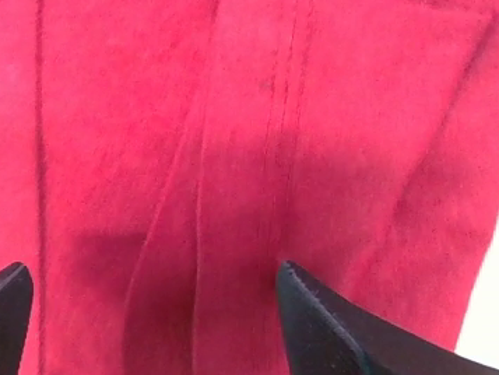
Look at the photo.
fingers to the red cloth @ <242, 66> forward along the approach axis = 3.9cm
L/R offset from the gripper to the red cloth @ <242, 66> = right by 2.5cm
